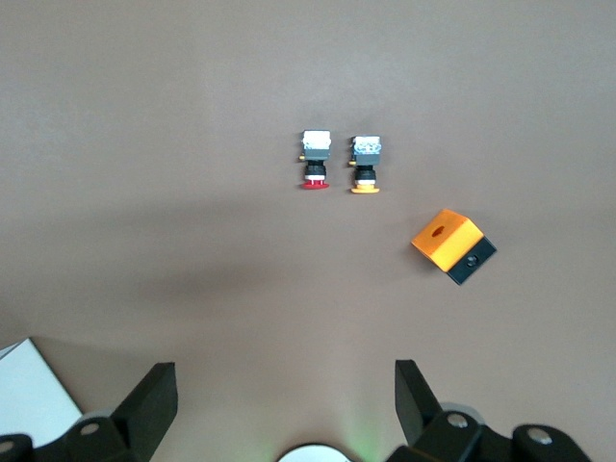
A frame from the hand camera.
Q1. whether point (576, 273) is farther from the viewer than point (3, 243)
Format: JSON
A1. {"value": true}

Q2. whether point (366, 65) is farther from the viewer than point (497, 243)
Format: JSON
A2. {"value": false}

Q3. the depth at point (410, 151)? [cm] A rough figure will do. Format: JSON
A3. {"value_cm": 53}

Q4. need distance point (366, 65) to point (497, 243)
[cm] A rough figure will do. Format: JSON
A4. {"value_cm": 33}

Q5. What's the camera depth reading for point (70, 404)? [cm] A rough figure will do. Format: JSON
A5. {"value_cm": 56}

